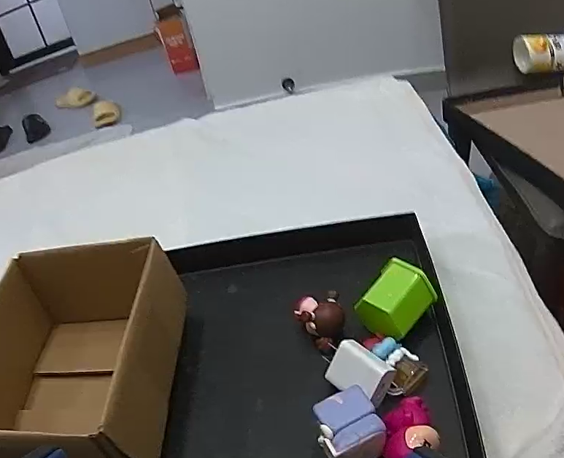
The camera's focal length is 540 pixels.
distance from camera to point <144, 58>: 103.9 in.
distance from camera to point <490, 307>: 17.5 in.
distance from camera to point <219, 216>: 25.3 in.
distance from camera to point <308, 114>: 31.3 in.
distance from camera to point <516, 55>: 32.7 in.
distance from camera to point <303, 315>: 17.6 in.
